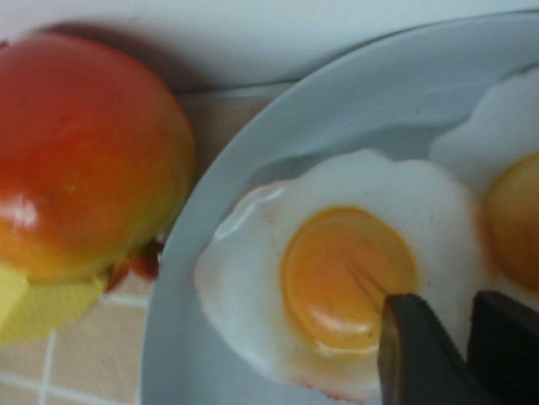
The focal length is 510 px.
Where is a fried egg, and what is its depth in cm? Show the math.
Pixel: (350, 234)
Opposite edges: (225, 340), (479, 207)
Size in pixels = sqrt((479 - 225)^2 + (340 - 207)^2) = 287 px
True size: about 8.5 cm
Depth = focal length * true size / size in pixels = 510 * 8.5 / 287 = 15.1 cm
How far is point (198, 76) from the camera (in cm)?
18.9
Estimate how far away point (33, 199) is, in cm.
14.0
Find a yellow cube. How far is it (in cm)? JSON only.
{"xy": [18, 307], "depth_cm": 18.5}
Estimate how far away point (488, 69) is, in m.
0.137
